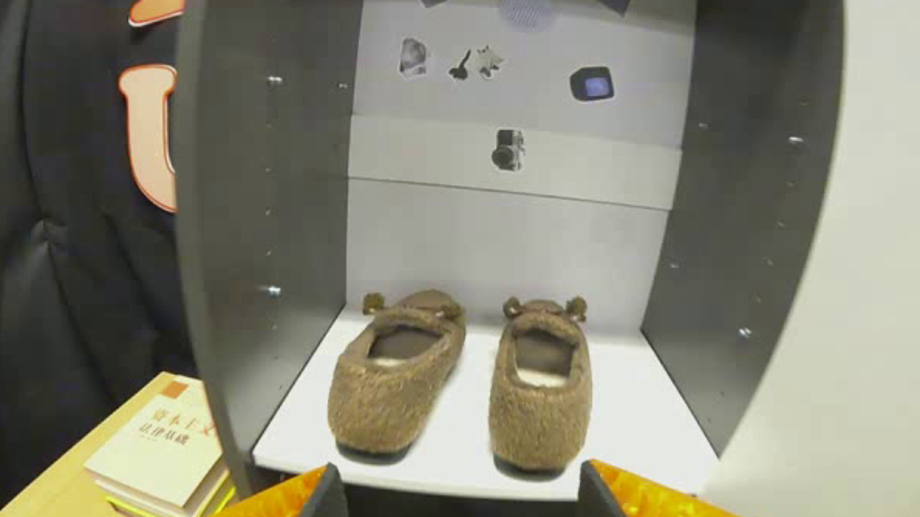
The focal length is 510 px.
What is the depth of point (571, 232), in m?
0.526
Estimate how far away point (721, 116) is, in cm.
38.9
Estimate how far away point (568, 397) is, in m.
0.305
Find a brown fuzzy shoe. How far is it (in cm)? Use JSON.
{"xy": [537, 415], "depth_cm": 30.1}
